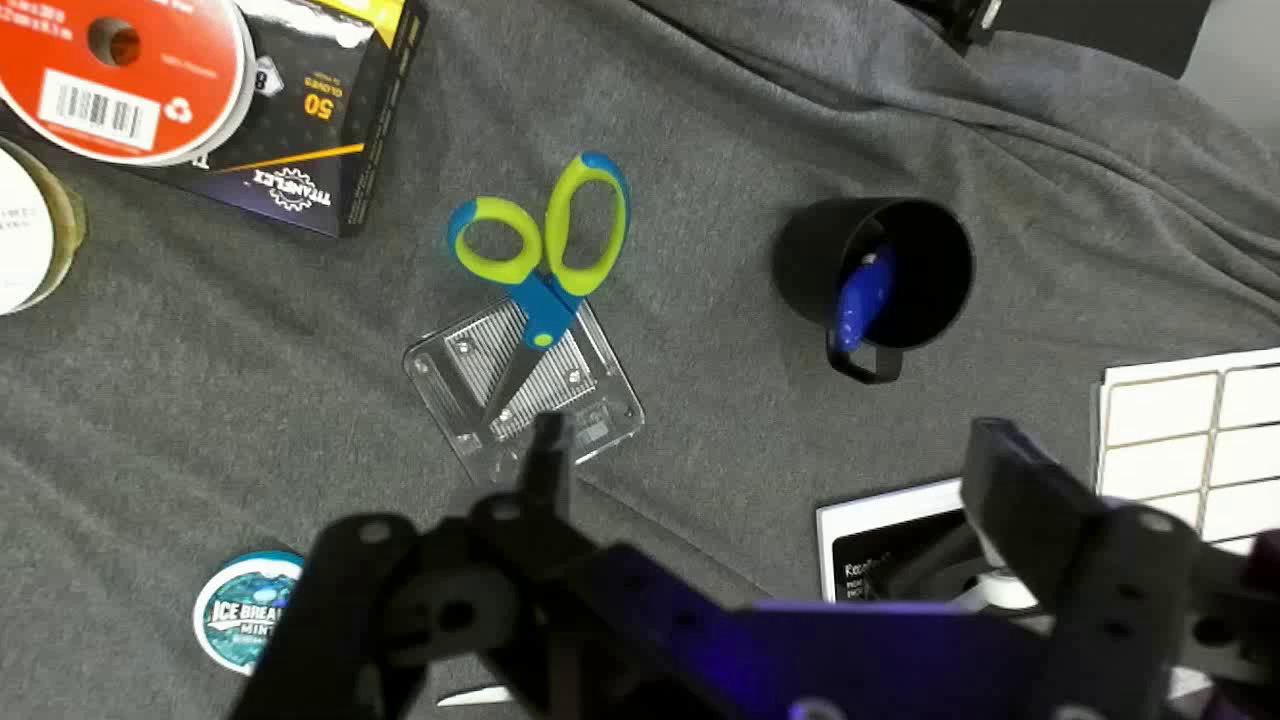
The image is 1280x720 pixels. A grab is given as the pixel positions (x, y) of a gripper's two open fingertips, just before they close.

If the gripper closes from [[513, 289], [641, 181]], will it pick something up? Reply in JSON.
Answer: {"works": false, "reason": "slips"}

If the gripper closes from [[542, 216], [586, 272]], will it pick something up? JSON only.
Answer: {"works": false, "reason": "too_narrow"}

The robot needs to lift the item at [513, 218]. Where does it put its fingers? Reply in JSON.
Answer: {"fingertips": [[494, 182], [589, 312]]}

